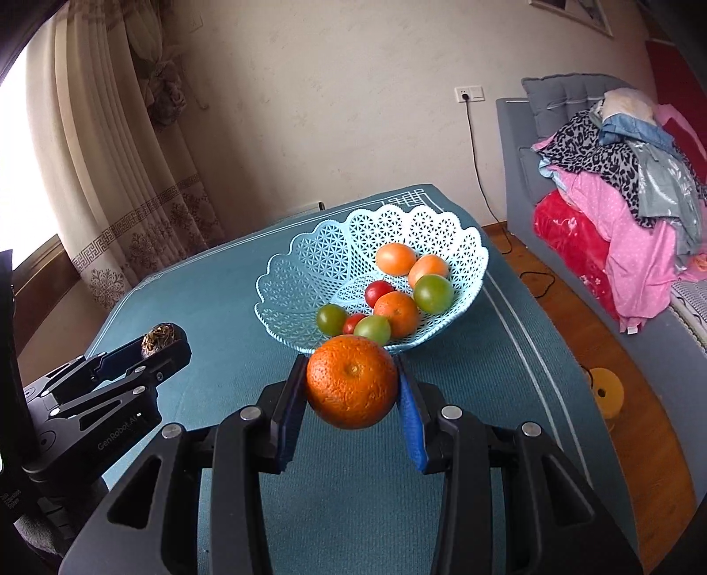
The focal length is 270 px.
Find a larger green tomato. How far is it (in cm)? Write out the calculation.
Position in the image: (433, 294)
Opposite edges: (427, 313), (439, 275)
Span in the image = sqrt((439 - 427)^2 + (313 - 275)^2) = 40 px
Real span ≈ 3.2 cm
Depth = focal length * real span / span in the image = 270 * 3.2 / 40 = 21.6 cm
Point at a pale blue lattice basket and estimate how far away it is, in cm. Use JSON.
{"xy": [330, 264], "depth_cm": 32.5}
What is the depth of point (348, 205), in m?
0.540
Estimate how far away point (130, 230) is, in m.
0.664
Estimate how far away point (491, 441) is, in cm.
6.5
